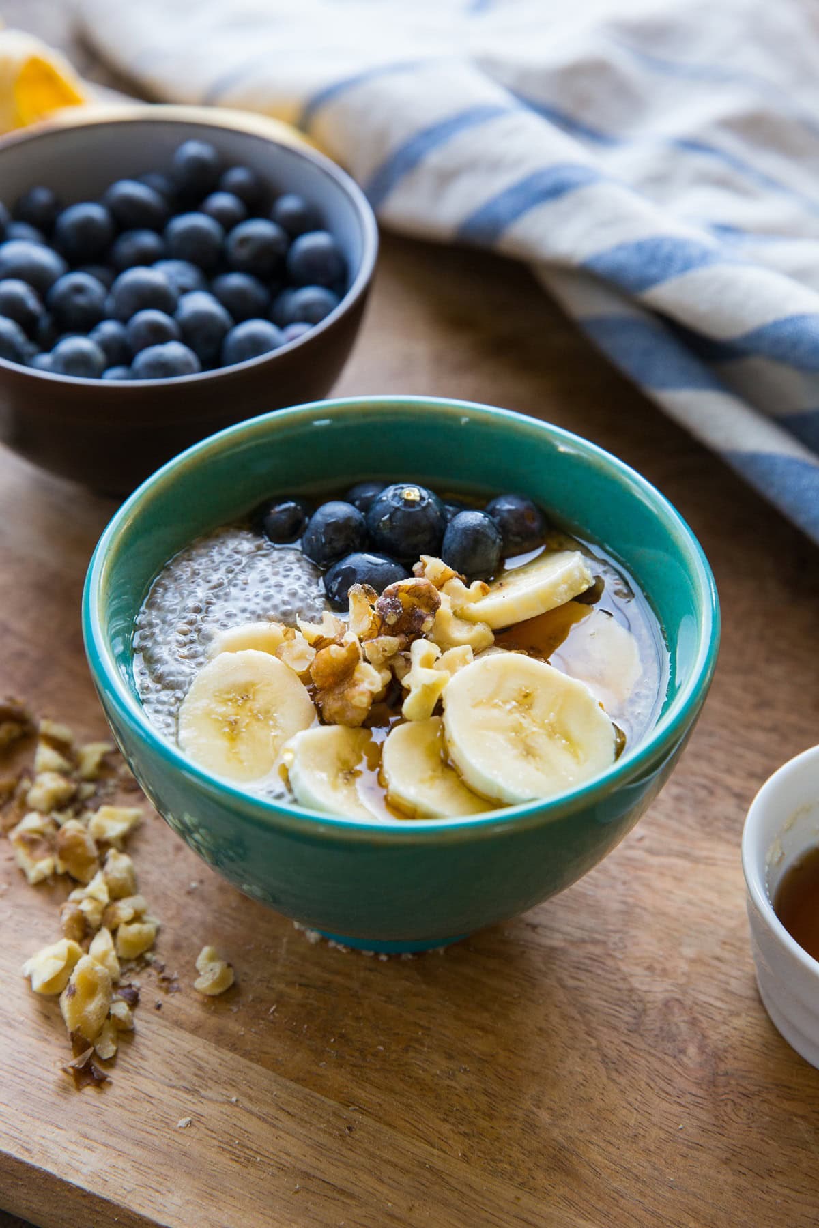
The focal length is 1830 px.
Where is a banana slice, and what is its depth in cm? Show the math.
Position in the image: (523, 728)
Opposite edges: (443, 700), (613, 759)
Size in pixels = √((613 - 443)² + (759 - 700)²) = 180 px
Real size ≈ 3.5 cm
Depth = focal length · real size / size in pixels = 1830 · 3.5 / 180 = 35.6 cm
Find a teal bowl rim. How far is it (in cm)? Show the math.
Position in the image: (411, 827)
Opposite edges: (82, 620), (716, 655)
Size in pixels = √((716 - 82)² + (655 - 620)²) = 635 px
Real size ≈ 12.2 cm
Depth = focal length · real size / size in pixels = 1830 · 12.2 / 635 = 35.2 cm
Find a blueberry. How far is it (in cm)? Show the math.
Position in the image: (361, 575)
Opposite edges: (324, 587), (400, 564)
Size in pixels = √((400 - 324)² + (587 - 564)²) = 79 px
Real size ≈ 1.7 cm
Depth = focal length · real size / size in pixels = 1830 · 1.7 / 79 = 39.4 cm
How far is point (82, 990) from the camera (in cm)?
38.0
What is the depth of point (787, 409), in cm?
49.5
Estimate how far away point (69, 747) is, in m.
0.436
